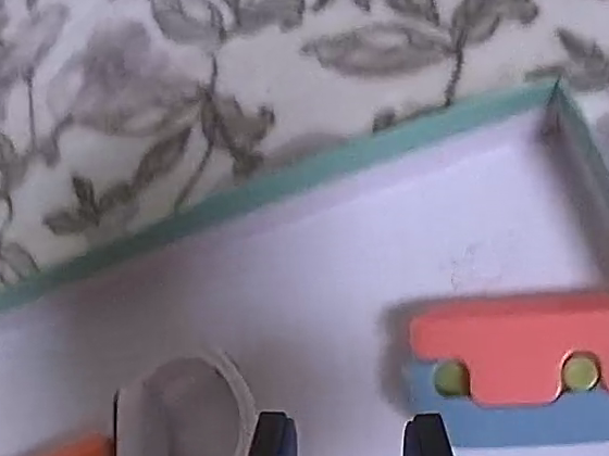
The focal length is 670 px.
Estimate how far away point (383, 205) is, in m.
0.235
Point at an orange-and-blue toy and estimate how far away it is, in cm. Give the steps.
Location: (513, 371)
Edges: (525, 296), (532, 445)
Size in pixels = √((532 - 525)² + (445 - 296)²) = 149 px
Actual size ≈ 4.4 cm
Depth = focal length × actual size / size in pixels = 670 × 4.4 / 149 = 19.8 cm
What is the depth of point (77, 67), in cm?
31.4
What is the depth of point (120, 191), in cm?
27.9
